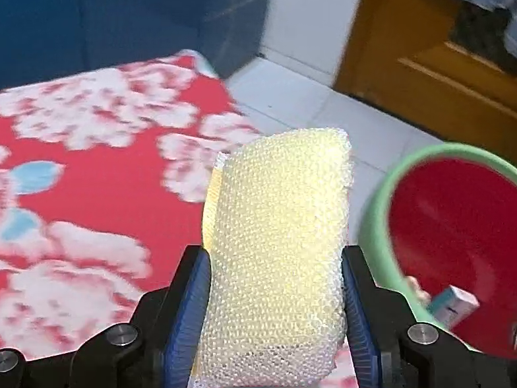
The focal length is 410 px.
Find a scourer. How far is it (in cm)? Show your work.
Location: (276, 205)
Edges: (211, 258), (340, 263)
Size in pixels = √((340 − 211)² + (263 − 258)²) = 129 px
True size ≈ 3.8 cm
Distance from the camera = focal length × true size ÷ size in pixels = 410 × 3.8 ÷ 129 = 12.1 cm
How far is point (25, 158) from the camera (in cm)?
25.7
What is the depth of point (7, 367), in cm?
6.0
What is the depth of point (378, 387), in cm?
6.7
